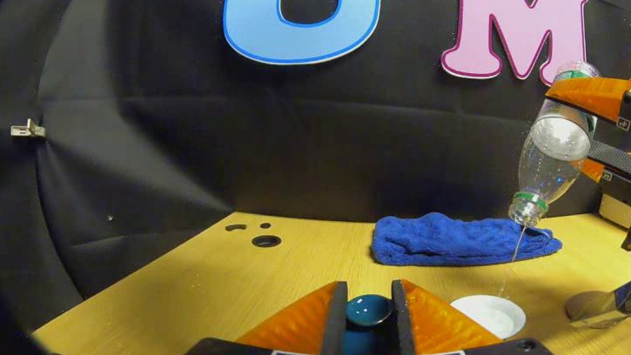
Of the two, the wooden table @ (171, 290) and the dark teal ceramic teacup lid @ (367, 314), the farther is the wooden table.
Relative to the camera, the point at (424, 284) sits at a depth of 13.3 in.
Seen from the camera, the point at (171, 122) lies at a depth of 20.5 in.
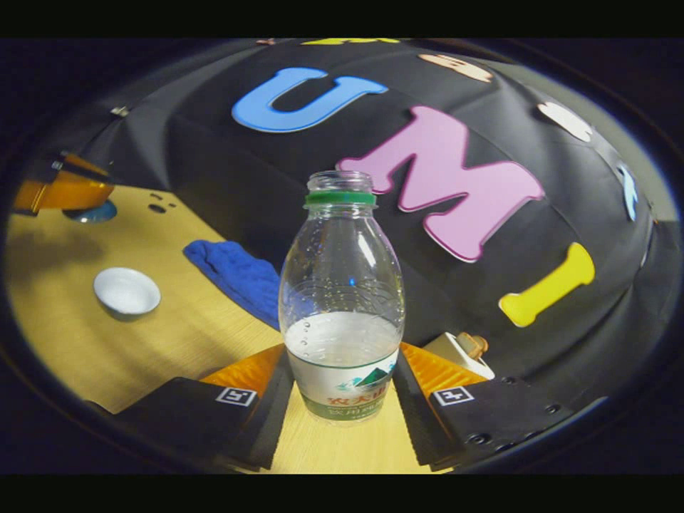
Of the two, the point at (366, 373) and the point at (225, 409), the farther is the point at (366, 373).
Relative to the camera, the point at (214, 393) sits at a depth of 2.6 in.
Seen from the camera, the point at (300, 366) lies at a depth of 4.2 in.
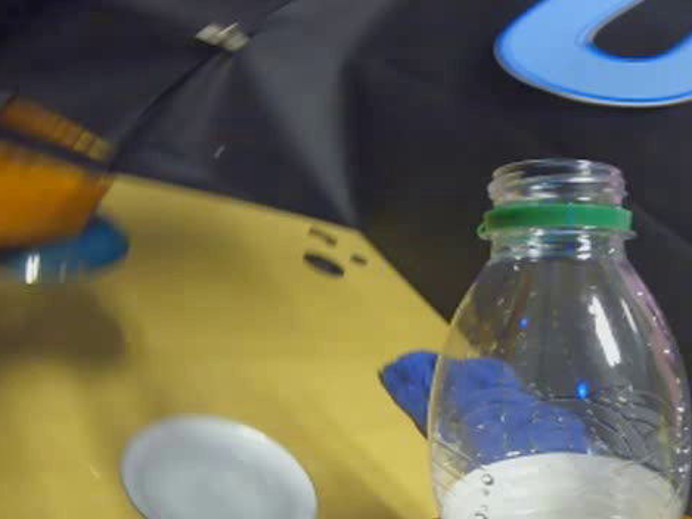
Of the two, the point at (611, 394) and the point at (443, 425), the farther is the point at (443, 425).
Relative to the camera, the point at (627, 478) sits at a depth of 3.0 in.
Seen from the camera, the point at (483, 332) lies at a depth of 4.0 in.
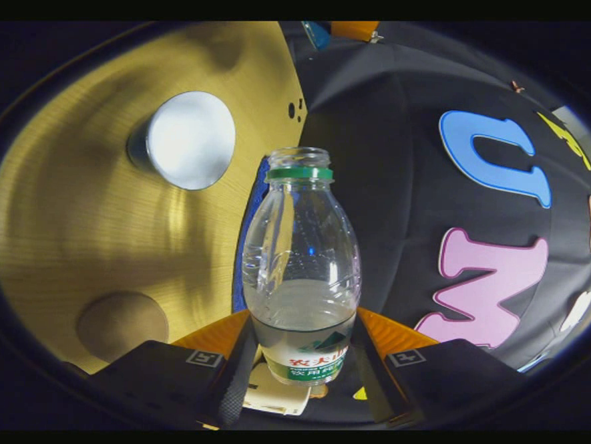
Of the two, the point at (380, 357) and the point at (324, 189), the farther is the point at (324, 189).
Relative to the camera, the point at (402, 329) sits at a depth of 3.9 in.
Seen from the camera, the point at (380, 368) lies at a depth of 2.7 in.
